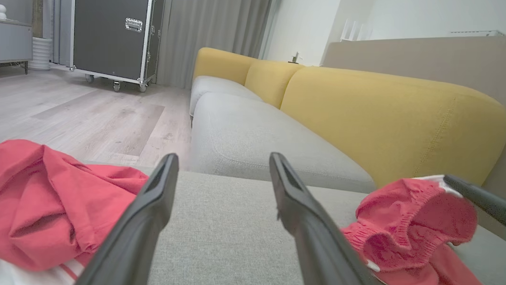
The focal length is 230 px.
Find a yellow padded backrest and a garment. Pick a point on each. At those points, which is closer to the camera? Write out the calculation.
Yellow padded backrest: pixel (415, 127), depth ≈ 69.7 cm
Garment: pixel (41, 203), depth ≈ 19.2 cm
Compare the depths: 19.2 < 69.7
Closer to the camera: garment
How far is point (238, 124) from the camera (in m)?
0.881
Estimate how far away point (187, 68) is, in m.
3.450
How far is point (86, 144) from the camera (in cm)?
121.6
